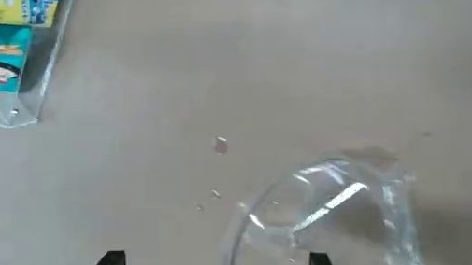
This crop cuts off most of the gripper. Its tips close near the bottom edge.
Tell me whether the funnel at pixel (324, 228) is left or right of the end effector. right
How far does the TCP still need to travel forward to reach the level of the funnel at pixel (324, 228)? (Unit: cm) 7.9 centimetres forward.
